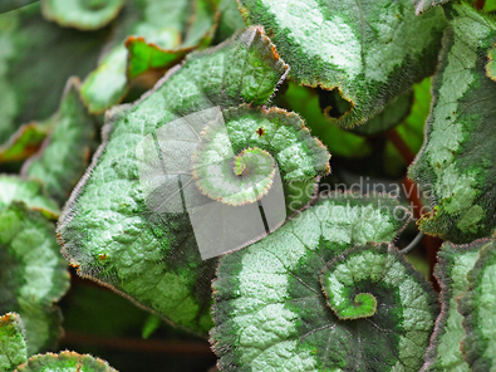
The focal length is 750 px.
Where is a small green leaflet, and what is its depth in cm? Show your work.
Position in the image: (163, 224)
Opposite edges: (108, 284), (269, 40)
Span in pixels = √((269 - 108)² + (284 - 40)²) = 292 px
True span ≈ 13.0 cm
Depth = focal length × true span / span in pixels = 750 × 13.0 / 292 = 33.4 cm
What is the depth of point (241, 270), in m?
0.324
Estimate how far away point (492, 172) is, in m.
0.320
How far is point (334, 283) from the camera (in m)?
0.320
